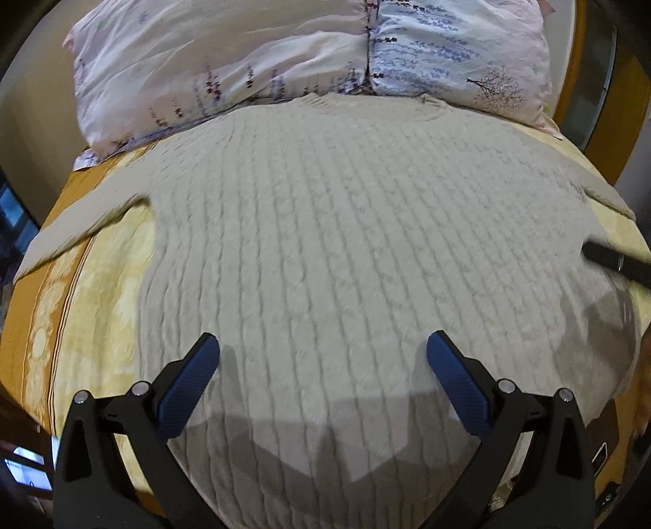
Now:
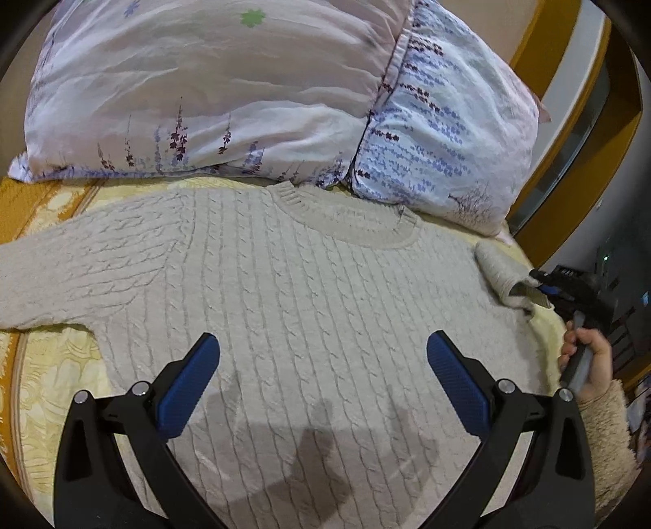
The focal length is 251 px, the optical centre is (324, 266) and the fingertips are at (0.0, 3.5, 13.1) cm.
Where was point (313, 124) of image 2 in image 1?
[317, 46]
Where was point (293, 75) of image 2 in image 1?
[288, 16]
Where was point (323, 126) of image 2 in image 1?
[326, 45]
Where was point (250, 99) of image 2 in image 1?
[260, 42]
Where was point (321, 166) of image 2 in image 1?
[336, 75]
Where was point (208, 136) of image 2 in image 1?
[236, 76]
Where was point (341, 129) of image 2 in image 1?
[343, 44]
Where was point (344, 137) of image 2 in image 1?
[348, 49]
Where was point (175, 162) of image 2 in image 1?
[215, 103]
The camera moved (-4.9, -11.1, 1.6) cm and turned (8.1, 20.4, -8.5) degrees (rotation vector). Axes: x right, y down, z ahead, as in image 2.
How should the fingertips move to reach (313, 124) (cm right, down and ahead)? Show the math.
Match in image 1: (317, 46)
Lens distortion: too large to triangulate
Depth by eye ≈ 26.7 cm
Right of the camera ≈ -1.4 cm
Down from the camera ≈ -17.1 cm
Offset = (right, down, depth) - fingertips = (-1.4, -17.1, 26.7) - (0.0, 3.5, 13.1) = (-1.4, -20.6, 13.6) cm
Is that point where the fingertips would close? no
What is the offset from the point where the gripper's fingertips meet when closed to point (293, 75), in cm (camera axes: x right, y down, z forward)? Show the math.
Match in image 1: (288, 16)
Lens distortion: too large to triangulate
Depth by eye ≈ 21.9 cm
Right of the camera ≈ -3.4 cm
Down from the camera ≈ -21.5 cm
Offset = (right, down, depth) - fingertips = (-3.4, -21.5, 21.9) - (0.0, 3.5, 13.1) = (-3.4, -25.0, 8.8) cm
Is that point where the fingertips would close? no
